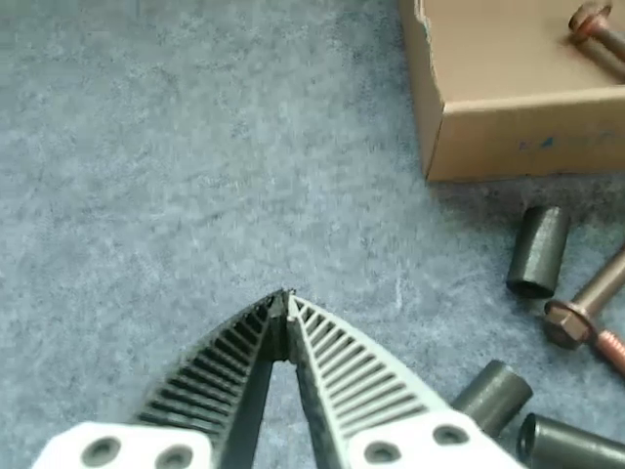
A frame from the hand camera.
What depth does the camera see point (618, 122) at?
Approximately 167 millimeters.
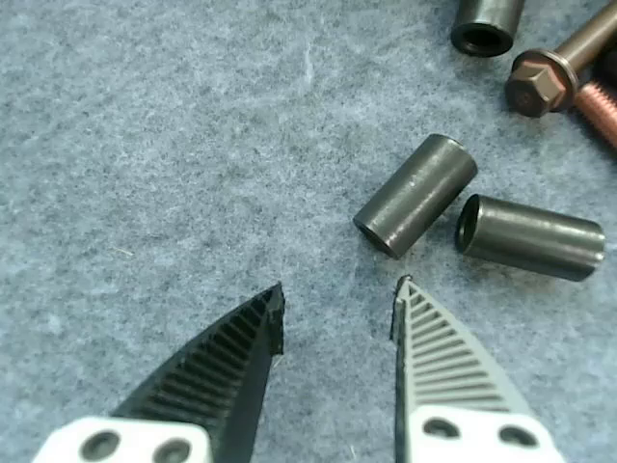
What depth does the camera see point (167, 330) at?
Approximately 135 millimeters.
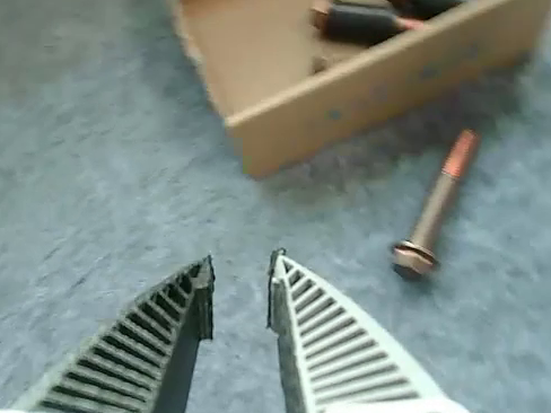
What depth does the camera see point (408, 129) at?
Approximately 251 millimeters.
